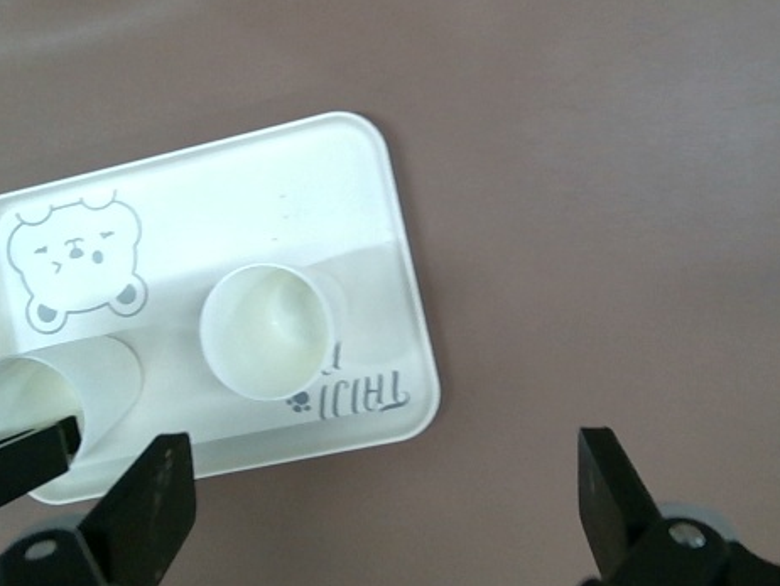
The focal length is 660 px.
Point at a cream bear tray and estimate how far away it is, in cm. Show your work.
Pixel: (115, 252)
Edges: (167, 154), (237, 469)
Apparent size = sqrt((237 - 167)^2 + (469 - 154)^2) = 323 px
Physical size ≈ 22.2 cm
Distance = focal length * physical size / apparent size = 660 * 22.2 / 323 = 45.4 cm
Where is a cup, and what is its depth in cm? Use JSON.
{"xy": [269, 314], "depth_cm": 44.1}
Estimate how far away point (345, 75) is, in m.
0.45
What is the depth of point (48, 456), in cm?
35.3
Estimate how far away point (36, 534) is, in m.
0.11
